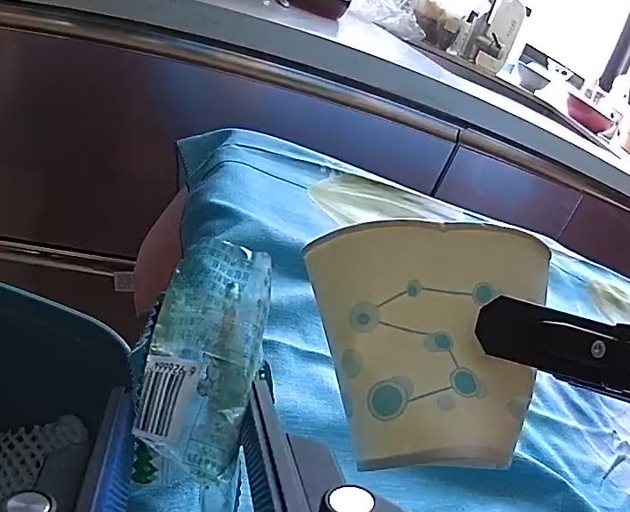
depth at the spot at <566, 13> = 151 centimeters
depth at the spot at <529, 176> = 87 centimeters
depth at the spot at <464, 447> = 16 centimeters
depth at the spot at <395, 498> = 22 centimeters
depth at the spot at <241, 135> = 48 centimeters
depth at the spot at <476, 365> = 16 centimeters
